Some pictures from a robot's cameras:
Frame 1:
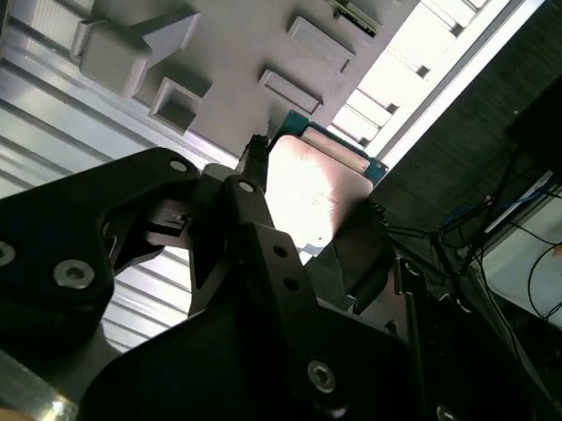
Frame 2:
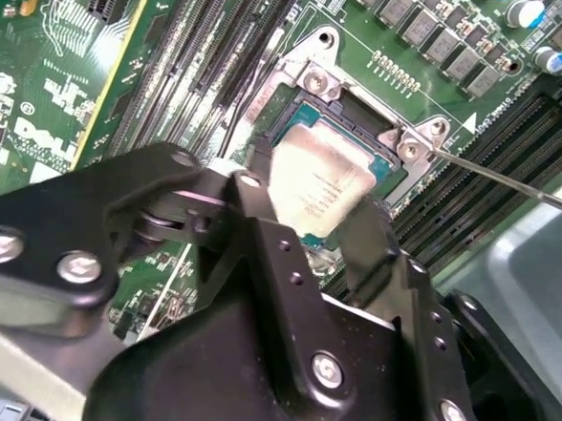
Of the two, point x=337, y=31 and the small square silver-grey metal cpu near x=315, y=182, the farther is the small square silver-grey metal cpu near x=315, y=182.
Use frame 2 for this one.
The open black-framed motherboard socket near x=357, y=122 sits 14.8 cm from the camera.
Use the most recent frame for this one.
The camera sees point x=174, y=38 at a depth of 13.2 cm.
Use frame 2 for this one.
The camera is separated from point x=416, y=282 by 10.8 cm.
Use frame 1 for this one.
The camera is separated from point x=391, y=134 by 36.0 cm.
